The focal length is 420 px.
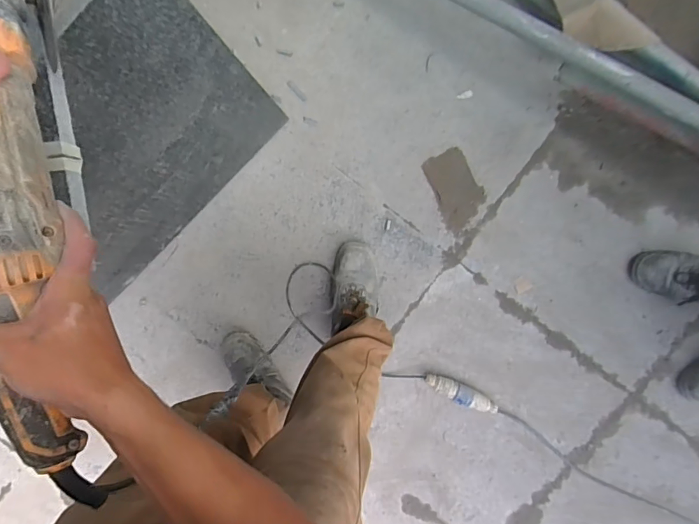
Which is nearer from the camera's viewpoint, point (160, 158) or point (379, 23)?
point (160, 158)

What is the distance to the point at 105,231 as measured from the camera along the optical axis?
86.2cm

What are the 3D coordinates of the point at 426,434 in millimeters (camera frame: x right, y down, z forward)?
(206, 465, 1136)

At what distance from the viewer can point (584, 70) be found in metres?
0.873

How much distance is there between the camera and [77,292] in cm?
29.3

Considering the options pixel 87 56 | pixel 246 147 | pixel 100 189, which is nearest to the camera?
pixel 87 56

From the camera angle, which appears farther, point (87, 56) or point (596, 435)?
point (596, 435)

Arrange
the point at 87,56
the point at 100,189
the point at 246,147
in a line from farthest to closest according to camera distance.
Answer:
1. the point at 246,147
2. the point at 100,189
3. the point at 87,56

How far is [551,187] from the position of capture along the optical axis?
1071mm

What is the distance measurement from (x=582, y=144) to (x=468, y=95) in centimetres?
30.9

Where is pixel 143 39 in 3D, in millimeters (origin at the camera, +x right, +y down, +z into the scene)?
(-285, -307, 584)

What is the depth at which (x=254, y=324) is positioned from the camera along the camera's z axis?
1133mm

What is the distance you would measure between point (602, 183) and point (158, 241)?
1127 mm

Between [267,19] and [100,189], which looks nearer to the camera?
[100,189]

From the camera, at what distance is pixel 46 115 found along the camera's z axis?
0.350 metres

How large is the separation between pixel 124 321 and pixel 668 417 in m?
1.443

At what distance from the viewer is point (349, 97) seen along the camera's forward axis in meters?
1.062

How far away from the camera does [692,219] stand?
3.464 ft

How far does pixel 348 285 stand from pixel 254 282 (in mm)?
266

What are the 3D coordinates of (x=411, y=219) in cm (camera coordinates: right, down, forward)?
(16.0, -11.1, 109.0)

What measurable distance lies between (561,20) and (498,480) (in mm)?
1122

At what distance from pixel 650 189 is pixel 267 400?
106.8 cm

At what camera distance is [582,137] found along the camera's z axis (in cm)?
104.5
